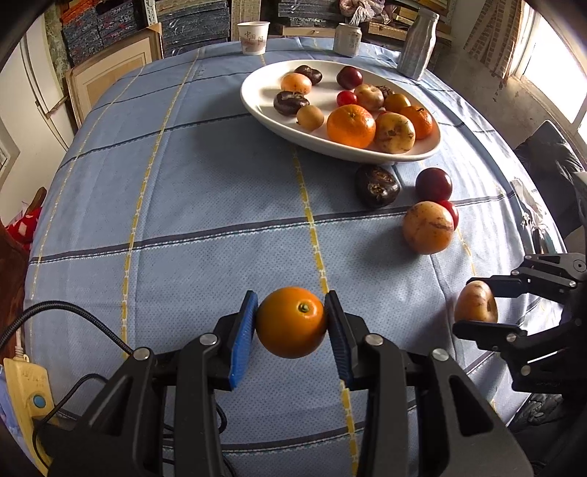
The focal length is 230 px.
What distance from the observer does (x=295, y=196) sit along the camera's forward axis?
0.623 feet

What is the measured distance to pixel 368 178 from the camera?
0.179 metres

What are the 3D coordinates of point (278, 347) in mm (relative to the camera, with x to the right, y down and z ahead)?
(-6, 50, 99)

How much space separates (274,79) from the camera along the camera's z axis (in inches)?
10.38

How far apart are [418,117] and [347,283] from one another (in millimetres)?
211

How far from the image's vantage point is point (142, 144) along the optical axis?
0.717 feet

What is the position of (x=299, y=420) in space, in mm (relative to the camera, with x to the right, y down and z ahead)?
(6, 117, 114)

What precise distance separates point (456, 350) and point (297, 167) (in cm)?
22.2

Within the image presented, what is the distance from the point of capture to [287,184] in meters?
0.198

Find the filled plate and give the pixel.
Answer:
(257, 106)

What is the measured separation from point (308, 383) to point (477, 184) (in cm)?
32.2

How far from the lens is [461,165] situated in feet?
0.790

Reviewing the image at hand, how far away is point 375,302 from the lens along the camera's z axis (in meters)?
0.153

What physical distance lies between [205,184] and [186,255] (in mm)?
71

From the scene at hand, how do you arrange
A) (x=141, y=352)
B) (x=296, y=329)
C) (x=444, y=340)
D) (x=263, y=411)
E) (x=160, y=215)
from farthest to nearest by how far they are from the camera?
1. (x=160, y=215)
2. (x=444, y=340)
3. (x=263, y=411)
4. (x=296, y=329)
5. (x=141, y=352)

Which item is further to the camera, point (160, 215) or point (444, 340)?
point (160, 215)

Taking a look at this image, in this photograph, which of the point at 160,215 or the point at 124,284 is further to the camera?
the point at 160,215

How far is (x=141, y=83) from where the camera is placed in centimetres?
32.0
